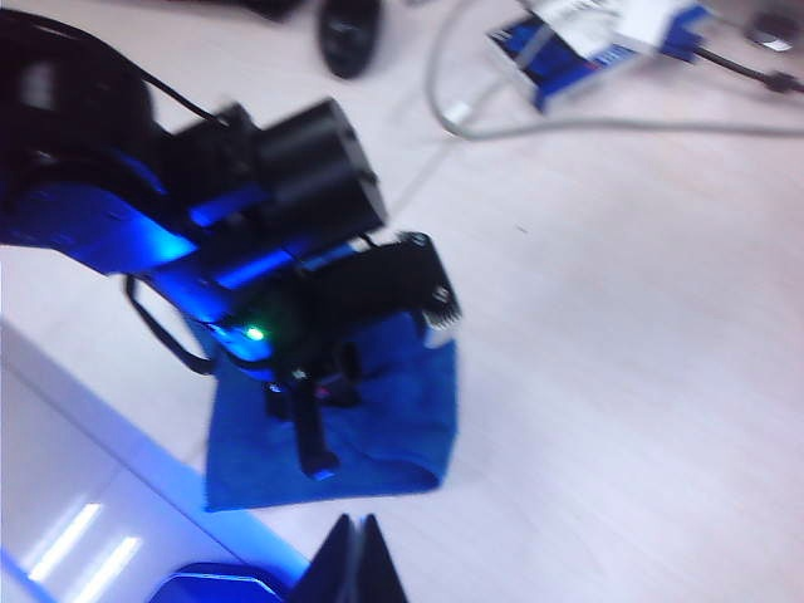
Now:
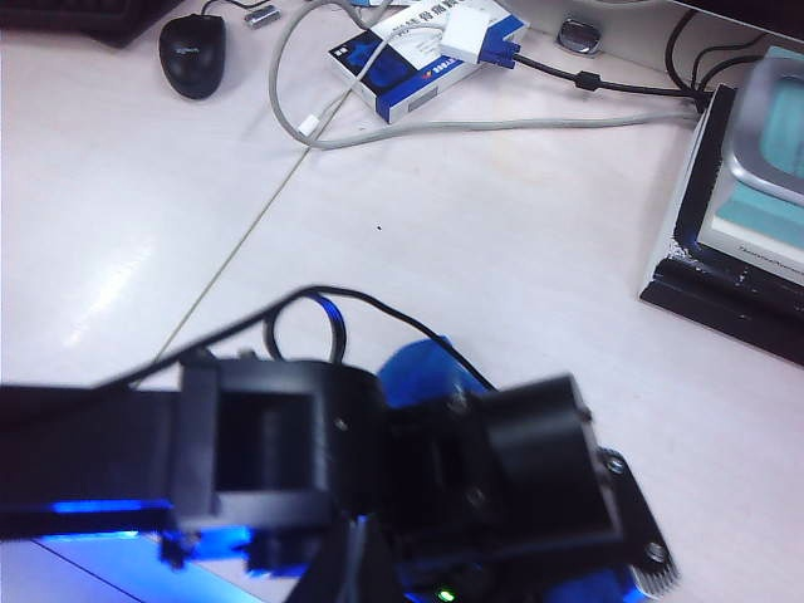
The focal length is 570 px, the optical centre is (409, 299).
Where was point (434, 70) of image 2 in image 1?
[602, 61]
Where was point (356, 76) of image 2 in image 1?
[514, 62]
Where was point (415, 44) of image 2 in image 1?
[584, 31]
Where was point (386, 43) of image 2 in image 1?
[551, 28]
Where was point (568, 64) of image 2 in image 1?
[757, 62]
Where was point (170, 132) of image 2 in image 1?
hidden
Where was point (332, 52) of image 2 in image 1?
[490, 35]
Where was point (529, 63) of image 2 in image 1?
[712, 58]
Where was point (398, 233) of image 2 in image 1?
[543, 237]
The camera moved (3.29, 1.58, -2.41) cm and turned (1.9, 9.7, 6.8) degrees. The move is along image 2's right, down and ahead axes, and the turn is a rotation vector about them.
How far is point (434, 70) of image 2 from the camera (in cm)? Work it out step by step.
Match in image 1: (602, 61)
Lens distortion: small
With the camera's turn undone = (602, 61) rotated by (-1.9, -9.7, -6.8) degrees = (471, 77)
Parallax in x = 471 − 434 = 37 px
Pixels from centre = 471 − 409 = 62 px
Depth = (focal length × move right − pixels from centre × move ahead) ÷ parallax = (570 × 3.29 − 62 × (-2.41)) ÷ 37 = (1875.3 − (-149.42)) ÷ 37 = 2024.72 ÷ 37 = 54.7 cm
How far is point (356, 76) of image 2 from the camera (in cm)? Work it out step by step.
Match in image 1: (514, 62)
Lens distortion: small
With the camera's turn undone = (514, 62) rotated by (-1.9, -9.7, -6.8) degrees = (389, 82)
Parallax in x = 389 − 356 = 33 px
Pixels from centre = 389 − 409 = -20 px
Depth = (focal length × move right − pixels from centre × move ahead) ÷ parallax = (570 × 3.29 − (-20) × (-2.41)) ÷ 33 = (1875.3 − 48.2) ÷ 33 = 1827.1 ÷ 33 = 55.4 cm
